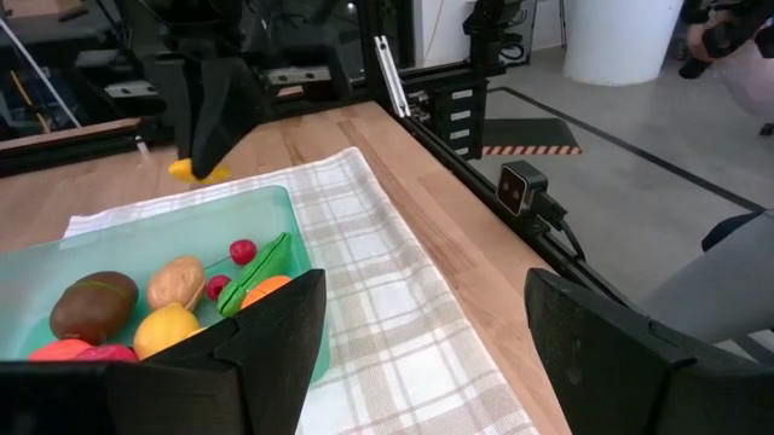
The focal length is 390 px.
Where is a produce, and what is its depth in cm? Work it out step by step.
Pixel: (270, 265)
Endpoints: (220, 313), (291, 242)
Apparent span = √((291 − 220)² + (313 − 242)²) = 100 px
Actual span ≈ 8.9 cm
Distance from the camera = focal length × actual span ÷ apparent span = 390 × 8.9 ÷ 100 = 34.7 cm
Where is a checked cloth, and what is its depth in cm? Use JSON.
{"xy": [413, 381], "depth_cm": 27.3}
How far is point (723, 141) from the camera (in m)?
2.294
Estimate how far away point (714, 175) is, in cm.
201.7
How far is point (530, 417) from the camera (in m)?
0.242
